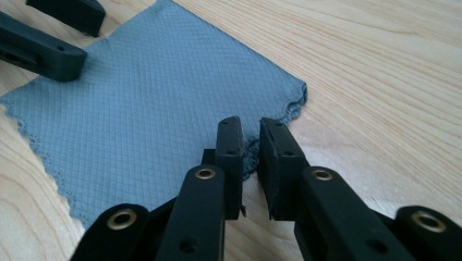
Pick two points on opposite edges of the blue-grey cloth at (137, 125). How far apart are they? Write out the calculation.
Physical size ≈ 12.2 cm
Endpoints: (55, 176), (256, 53)
Size in pixels = sqrt((256 - 55)^2 + (176 - 53)^2) = 236 px
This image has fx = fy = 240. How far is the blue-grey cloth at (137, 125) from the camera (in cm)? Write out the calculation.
Distance = focal length * physical size / size in pixels = 240 * 12.2 / 236 = 12.4 cm
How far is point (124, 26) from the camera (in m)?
0.155
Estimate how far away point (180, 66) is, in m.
0.138
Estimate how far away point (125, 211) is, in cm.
6.0
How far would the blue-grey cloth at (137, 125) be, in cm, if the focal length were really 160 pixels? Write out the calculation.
Distance = focal length * physical size / size in pixels = 160 * 12.2 / 236 = 8.3 cm
